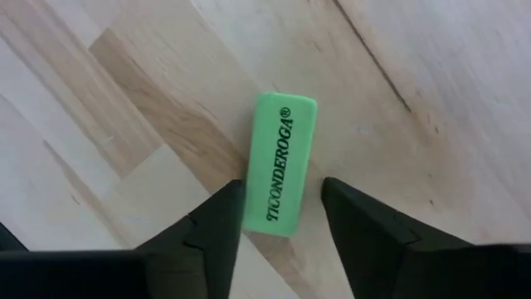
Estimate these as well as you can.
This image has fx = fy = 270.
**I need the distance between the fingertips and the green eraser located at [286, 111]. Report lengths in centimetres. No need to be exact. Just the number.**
3

